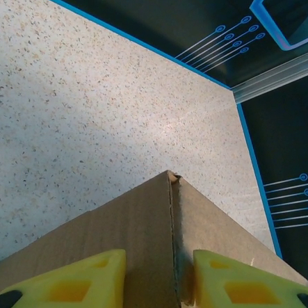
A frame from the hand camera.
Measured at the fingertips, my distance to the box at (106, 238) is 3 cm.
